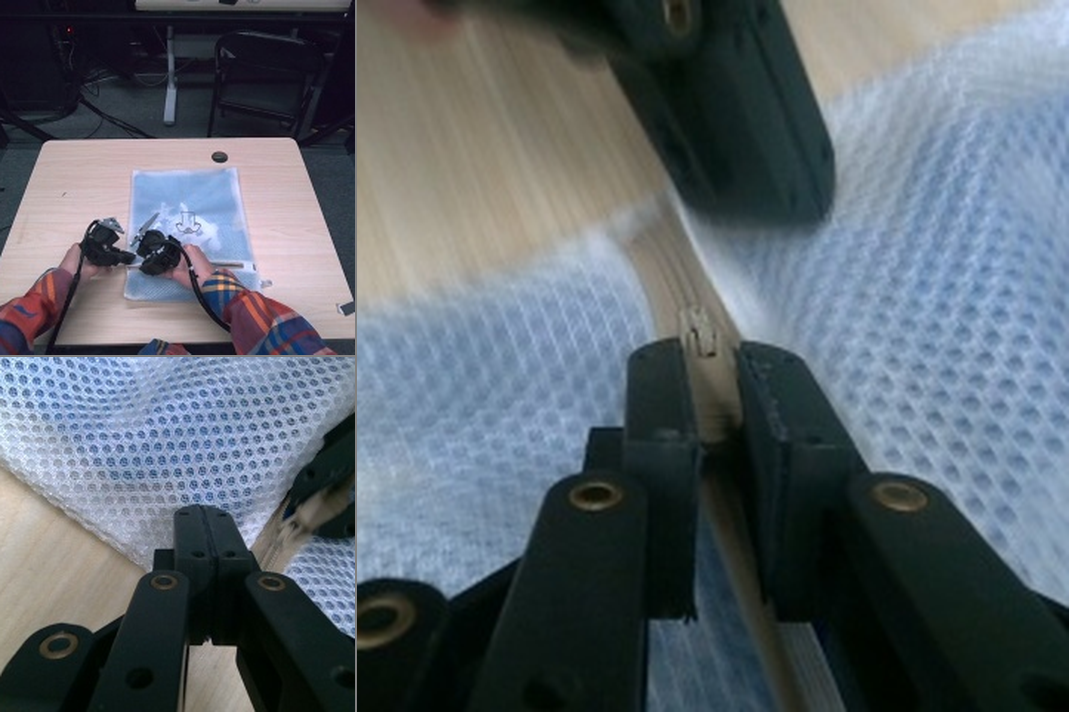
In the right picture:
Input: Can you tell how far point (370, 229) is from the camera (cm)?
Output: 13.1 cm
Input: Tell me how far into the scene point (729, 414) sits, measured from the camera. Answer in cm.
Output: 9.4 cm
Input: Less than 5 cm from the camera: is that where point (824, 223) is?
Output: Nope
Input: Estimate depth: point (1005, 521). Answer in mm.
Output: 112 mm
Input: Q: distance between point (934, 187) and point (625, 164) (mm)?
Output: 61 mm
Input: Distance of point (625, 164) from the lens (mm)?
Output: 134 mm
